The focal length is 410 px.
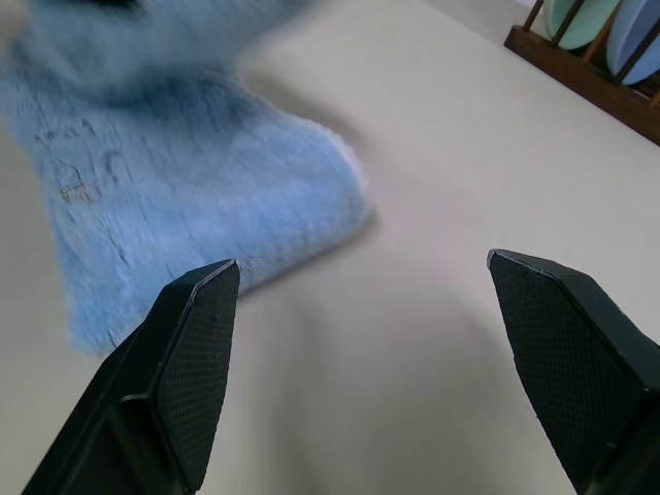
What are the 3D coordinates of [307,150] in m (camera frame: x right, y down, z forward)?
(-0.008, -0.044, 0.184)

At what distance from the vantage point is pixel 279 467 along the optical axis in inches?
4.47

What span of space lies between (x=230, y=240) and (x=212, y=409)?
78mm

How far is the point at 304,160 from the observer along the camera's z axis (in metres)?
0.181

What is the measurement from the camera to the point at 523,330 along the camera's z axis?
0.087 m

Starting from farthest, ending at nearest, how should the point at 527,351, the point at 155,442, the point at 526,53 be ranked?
the point at 526,53 → the point at 527,351 → the point at 155,442

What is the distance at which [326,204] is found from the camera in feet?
0.564

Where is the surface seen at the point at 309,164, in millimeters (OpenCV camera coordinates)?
(-7, -37, 181)

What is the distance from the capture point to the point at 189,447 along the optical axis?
0.068m

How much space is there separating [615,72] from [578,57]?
4.2cm

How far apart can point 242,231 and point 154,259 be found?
0.106 ft

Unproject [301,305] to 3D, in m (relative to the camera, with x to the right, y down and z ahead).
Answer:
(-0.009, 0.022, 0.155)

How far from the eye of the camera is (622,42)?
13.38 inches

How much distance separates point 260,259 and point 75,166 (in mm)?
82

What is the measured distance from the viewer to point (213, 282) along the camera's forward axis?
0.084 meters

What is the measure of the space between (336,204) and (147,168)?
0.079m

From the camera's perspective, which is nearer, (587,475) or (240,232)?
(587,475)

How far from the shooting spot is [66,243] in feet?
0.467

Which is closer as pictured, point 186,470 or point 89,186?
point 186,470

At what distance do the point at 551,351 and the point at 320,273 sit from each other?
101 mm

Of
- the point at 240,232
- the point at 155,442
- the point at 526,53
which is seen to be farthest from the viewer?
the point at 526,53

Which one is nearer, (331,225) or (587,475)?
(587,475)

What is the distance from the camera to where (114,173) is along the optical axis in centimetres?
15.8
